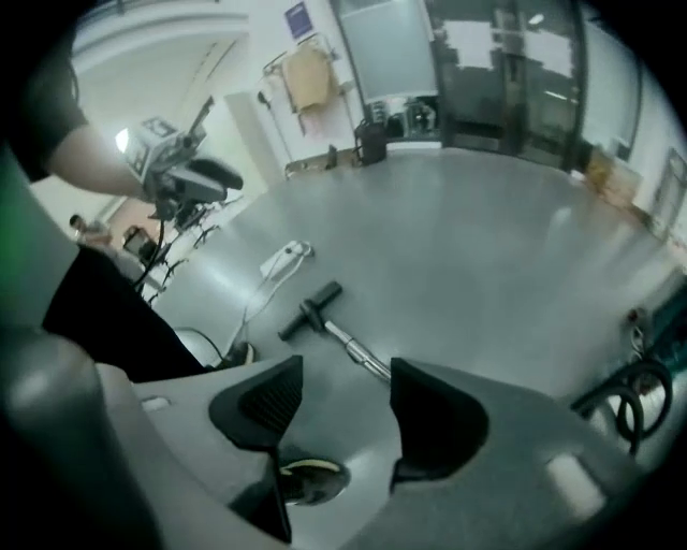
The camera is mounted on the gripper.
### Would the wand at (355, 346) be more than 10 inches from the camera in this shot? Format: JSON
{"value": true}

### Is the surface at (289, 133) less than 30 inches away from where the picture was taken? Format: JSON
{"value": false}

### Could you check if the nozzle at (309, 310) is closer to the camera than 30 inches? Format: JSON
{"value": true}

